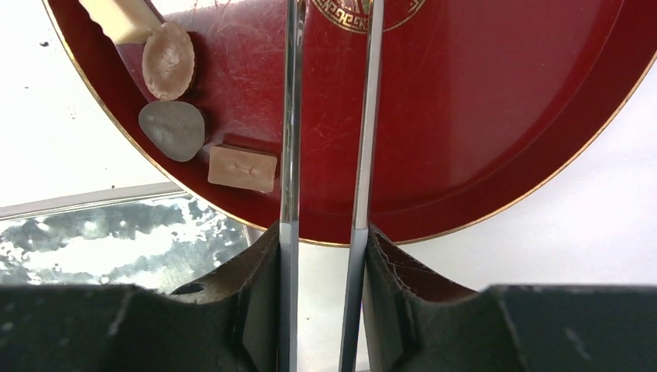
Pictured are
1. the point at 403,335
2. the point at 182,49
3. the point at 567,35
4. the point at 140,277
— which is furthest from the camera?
the point at 140,277

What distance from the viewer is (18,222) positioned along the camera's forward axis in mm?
206

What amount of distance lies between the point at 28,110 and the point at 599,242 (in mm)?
370

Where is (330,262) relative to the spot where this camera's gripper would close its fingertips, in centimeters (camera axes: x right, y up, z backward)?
(0.4, -3.4, -7.7)

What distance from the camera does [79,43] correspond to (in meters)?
0.16

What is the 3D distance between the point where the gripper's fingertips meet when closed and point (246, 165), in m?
0.06

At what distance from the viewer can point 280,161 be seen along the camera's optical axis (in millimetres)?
194

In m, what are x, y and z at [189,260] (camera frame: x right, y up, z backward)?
(-0.090, -0.048, -0.219)

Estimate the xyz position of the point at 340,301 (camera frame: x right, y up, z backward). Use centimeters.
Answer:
(1.0, -8.1, -23.8)

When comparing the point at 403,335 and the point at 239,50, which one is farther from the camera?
the point at 239,50

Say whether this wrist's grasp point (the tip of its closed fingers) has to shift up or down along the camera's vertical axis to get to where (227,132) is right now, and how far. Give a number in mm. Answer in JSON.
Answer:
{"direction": "up", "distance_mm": 48}

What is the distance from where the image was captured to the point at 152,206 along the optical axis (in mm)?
207

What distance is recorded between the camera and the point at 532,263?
0.771 ft

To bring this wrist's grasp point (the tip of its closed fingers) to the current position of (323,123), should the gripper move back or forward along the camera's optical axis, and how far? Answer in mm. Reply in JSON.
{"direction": "forward", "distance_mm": 44}

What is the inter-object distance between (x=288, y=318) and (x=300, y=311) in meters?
0.13

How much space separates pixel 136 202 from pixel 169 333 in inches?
7.49

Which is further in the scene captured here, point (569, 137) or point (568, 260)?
point (568, 260)

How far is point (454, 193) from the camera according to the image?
21.1cm

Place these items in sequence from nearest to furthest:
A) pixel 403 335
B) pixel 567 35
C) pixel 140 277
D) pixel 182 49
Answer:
pixel 403 335
pixel 182 49
pixel 567 35
pixel 140 277

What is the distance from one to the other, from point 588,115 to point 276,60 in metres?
0.17

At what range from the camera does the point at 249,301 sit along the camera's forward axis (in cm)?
6.9

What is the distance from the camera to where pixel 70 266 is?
0.708ft

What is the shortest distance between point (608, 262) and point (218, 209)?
27.0cm

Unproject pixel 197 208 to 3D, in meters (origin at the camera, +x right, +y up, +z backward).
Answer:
(-0.081, -0.013, -0.208)

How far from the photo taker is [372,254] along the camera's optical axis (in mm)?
104

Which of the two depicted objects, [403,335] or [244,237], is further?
[244,237]

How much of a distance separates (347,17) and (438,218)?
0.12m
